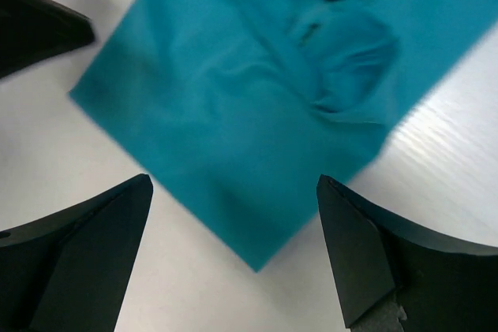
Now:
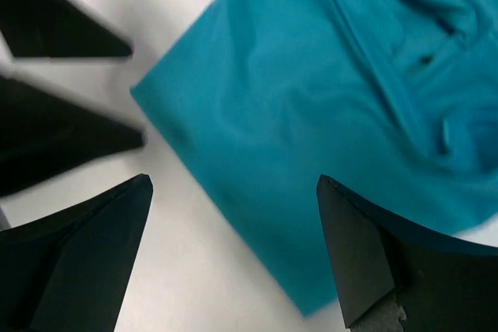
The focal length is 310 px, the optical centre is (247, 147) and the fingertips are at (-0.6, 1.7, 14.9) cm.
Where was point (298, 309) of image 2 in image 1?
[249, 266]
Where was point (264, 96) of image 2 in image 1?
[188, 79]
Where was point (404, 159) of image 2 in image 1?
[311, 113]
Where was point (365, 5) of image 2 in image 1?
out of view
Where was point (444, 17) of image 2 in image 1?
out of view
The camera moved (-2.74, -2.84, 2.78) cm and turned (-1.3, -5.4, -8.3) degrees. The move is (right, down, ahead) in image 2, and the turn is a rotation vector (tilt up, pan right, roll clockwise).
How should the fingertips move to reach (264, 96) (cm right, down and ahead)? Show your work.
In image 1: (188, 79)
Lens distortion: small
Corrected for the turn = (188, 79) rotated by (1.3, 5.4, 8.3) degrees = (228, 67)
Parallax in x = 228 - 264 = -36 px
Pixels from centre = 228 - 247 = -19 px
Depth = (focal length · move right - pixels from centre · move ahead) / parallax = (310 · (-2.74) - (-19) · 2.78) / (-36) = (-849.4 - (-52.82)) / (-36) = -796.58 / (-36) = 22.1 cm
Right of the camera = (x - centre x) · depth / focal length = (264 - 247) · 22.1 / 310 = 1.2 cm
Down from the camera = (y - centre y) · depth / focal length = (96 - 147) · 22.1 / 310 = -3.6 cm
From the fingertips = (right, down, depth) - fingertips = (1.2, -3.6, 22.1) - (-0.6, 1.7, 14.9) = (1.8, -5.3, 7.2) cm
Between the fingers? no
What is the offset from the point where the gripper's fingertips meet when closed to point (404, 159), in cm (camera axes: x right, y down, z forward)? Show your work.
In image 1: (311, 113)
Lens distortion: small
Corrected for the turn = (311, 113) rotated by (1.3, 5.4, 8.3) degrees = (347, 117)
Parallax in x = 347 - 404 = -57 px
Pixels from centre = 347 - 247 = 100 px
Depth = (focal length · move right - pixels from centre · move ahead) / parallax = (310 · (-2.74) - 100 · 2.78) / (-57) = (-849.4 - 278) / (-57) = -1127.4 / (-57) = 19.8 cm
Right of the camera = (x - centre x) · depth / focal length = (404 - 247) · 19.8 / 310 = 10.0 cm
Down from the camera = (y - centre y) · depth / focal length = (159 - 147) · 19.8 / 310 = 0.8 cm
From the fingertips = (right, down, depth) - fingertips = (10.0, 0.8, 19.8) - (-0.6, 1.7, 14.9) = (10.6, -0.9, 4.9) cm
Between the fingers? no
